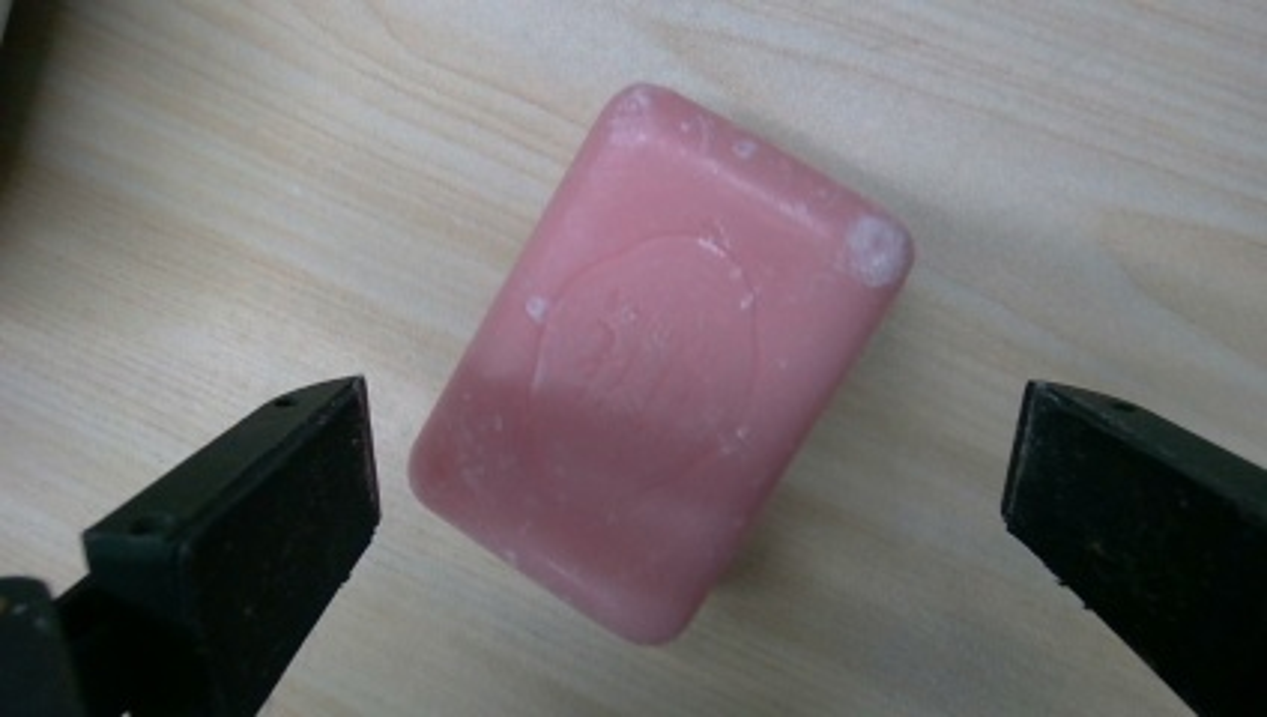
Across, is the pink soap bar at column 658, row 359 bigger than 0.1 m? no
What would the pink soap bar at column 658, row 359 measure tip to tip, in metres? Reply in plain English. The longest measurement of the pink soap bar at column 658, row 359 is around 0.074 m.
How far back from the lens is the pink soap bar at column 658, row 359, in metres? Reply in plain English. The depth at the pink soap bar at column 658, row 359 is 0.094 m.
